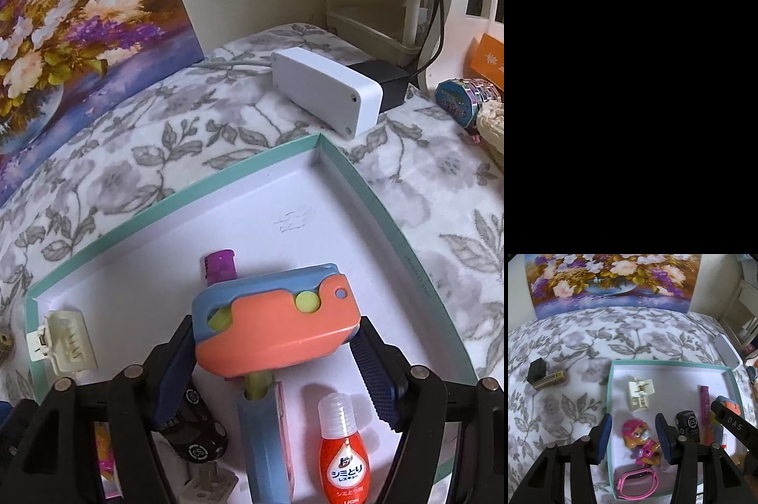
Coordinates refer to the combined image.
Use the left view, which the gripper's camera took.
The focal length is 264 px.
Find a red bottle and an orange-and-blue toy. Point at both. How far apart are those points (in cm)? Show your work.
Red bottle: pixel (344, 457), depth ≈ 9.8 cm
Orange-and-blue toy: pixel (275, 324), depth ≈ 9.7 cm
Difference in the image plane ≈ 8.3 cm
Depth difference = 9.8 - 9.7 = 0.1 cm
Distance = sqrt(difference in the image plane^2 + depth difference^2) = sqrt(8.3^2 + 0.1^2) = 8.3 cm
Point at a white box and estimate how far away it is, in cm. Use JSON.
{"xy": [324, 89], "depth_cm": 17.8}
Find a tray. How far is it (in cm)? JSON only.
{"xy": [380, 222], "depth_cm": 14.6}
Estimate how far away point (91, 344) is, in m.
0.16
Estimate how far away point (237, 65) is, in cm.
26.6
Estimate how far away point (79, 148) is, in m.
0.26
